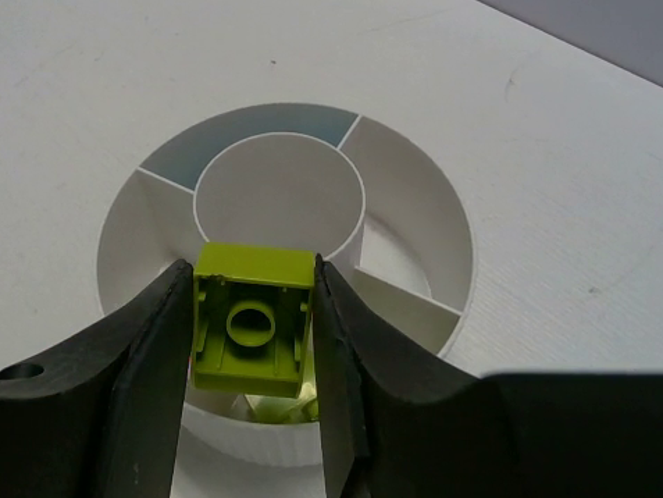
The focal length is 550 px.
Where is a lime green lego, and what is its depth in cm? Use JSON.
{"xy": [250, 290], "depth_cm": 14.5}
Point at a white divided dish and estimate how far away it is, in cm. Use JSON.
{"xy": [306, 177], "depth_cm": 21.9}
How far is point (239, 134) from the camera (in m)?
0.262
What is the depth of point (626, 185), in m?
0.333
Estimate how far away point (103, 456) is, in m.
0.069
